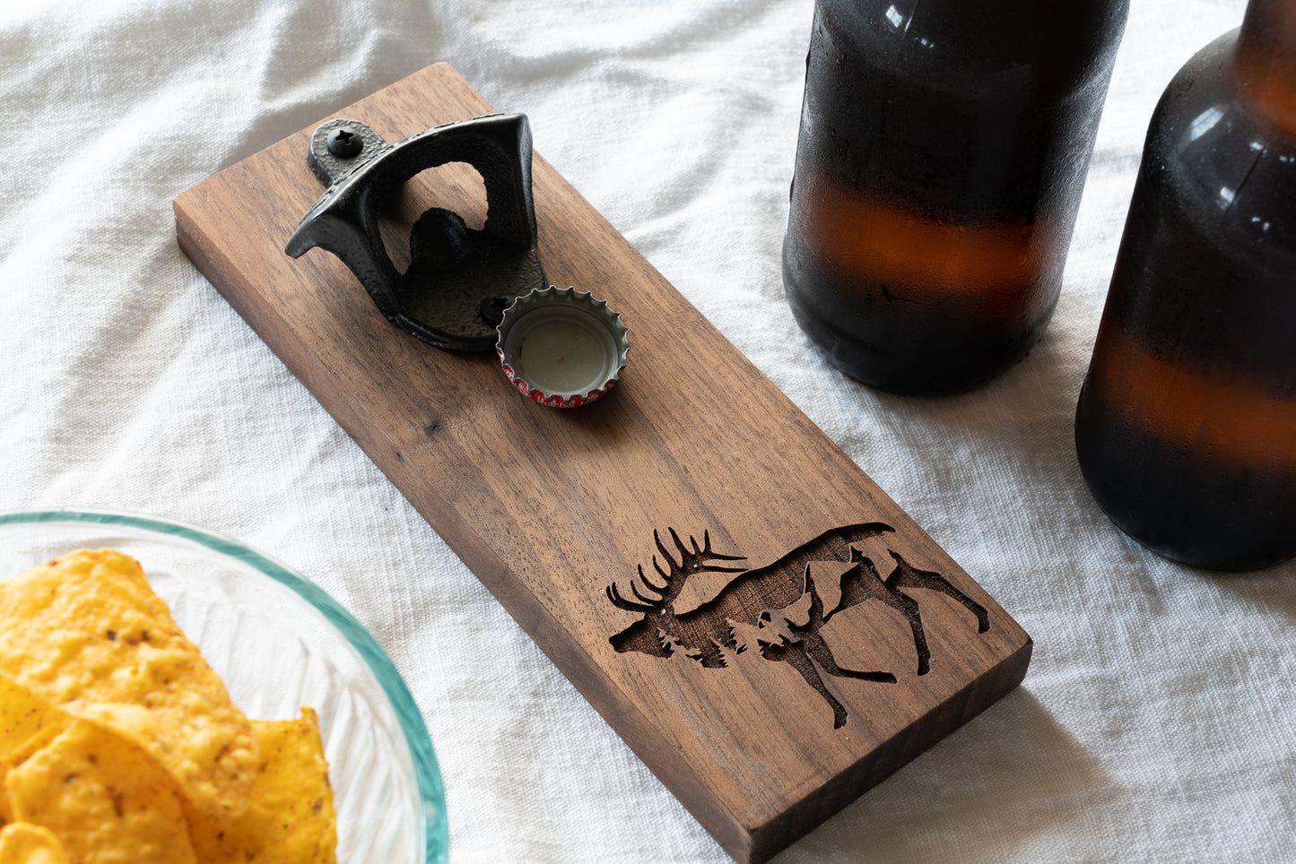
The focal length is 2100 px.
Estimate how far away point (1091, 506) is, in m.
0.513
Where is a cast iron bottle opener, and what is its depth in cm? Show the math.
Location: (439, 238)
Edges: (312, 140), (525, 293)
Span in pixels = √((525 - 312)² + (293 - 140)²) = 262 px
Physical span ≈ 6.4 cm
Distance from the camera = focal length × physical span / span in pixels = 2100 × 6.4 / 262 = 51.3 cm
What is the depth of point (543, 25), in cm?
60.8
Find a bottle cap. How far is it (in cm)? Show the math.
Location: (561, 346)
Edges: (497, 331), (625, 361)
Span in pixels = √((625 - 497)² + (361 - 331)²) = 131 px
Physical span ≈ 3.2 cm
Distance from the camera = focal length × physical span / span in pixels = 2100 × 3.2 / 131 = 51.3 cm
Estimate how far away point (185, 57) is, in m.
0.588
